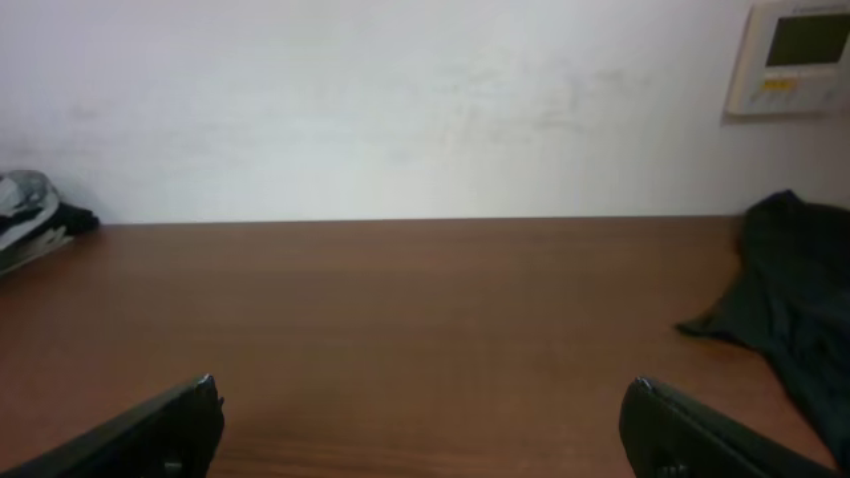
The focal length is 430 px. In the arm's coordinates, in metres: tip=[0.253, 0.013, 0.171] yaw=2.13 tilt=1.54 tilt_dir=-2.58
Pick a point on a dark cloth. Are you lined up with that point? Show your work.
Dark cloth: pixel (780, 314)
Where the gripper would land if lowered vertically: below the image
Offset right in the image ≈ 0.306 m
Offset up in the image ≈ 0.242 m
Image right, in the arm's axes = (cos(yaw), sin(yaw)) = (cos(2.13), sin(2.13)) = (-0.531, 0.848)
Image up, in the arm's axes = (-sin(yaw), cos(yaw)) = (-0.848, -0.531)
Move = offset right × image right + offset up × image up = 0.306 × (-0.531, 0.848) + 0.242 × (-0.848, -0.531) = (-0.368, 0.131) m
Target = tip + move = (0.253, 0.013) + (-0.368, 0.131) = (-0.115, 0.144) m
Distance to move = √((-0.368)² + 0.131²) = 0.391 m
Lined up (within 0.02 m)? 0.391 ≥ 0.02, so no
